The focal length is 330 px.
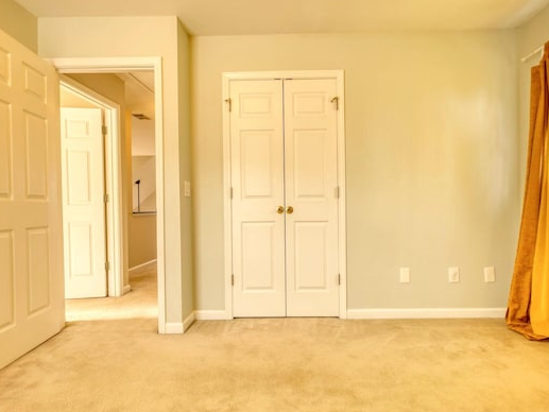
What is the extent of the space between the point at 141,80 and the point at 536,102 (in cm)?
396

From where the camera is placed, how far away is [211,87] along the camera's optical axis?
2.88m

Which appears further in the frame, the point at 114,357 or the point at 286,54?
the point at 286,54

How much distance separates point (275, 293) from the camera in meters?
2.85

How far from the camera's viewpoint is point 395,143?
109 inches

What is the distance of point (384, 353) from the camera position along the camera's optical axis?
6.86 feet

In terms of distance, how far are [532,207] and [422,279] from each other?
997 millimetres

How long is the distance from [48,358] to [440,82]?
3604 mm

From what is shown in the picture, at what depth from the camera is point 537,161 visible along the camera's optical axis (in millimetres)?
2306

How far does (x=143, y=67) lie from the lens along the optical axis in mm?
2630

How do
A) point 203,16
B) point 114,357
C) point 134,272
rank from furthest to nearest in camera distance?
point 134,272, point 203,16, point 114,357

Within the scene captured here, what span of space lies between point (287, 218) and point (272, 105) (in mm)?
988

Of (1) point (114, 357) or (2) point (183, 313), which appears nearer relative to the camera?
(1) point (114, 357)

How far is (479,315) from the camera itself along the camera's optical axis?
8.83 ft

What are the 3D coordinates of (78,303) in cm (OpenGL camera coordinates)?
(-207, -103, -356)

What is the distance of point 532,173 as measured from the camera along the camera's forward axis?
2.34m

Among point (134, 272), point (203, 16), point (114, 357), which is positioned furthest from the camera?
point (134, 272)

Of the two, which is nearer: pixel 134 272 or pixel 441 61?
pixel 441 61

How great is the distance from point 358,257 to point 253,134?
1.41 meters

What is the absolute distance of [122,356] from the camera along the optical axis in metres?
2.19

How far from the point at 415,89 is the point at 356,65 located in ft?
1.82

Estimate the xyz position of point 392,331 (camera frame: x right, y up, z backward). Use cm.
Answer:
(91, -97, -244)

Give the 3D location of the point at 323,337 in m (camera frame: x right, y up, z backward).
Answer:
(0.37, -0.98, -2.39)
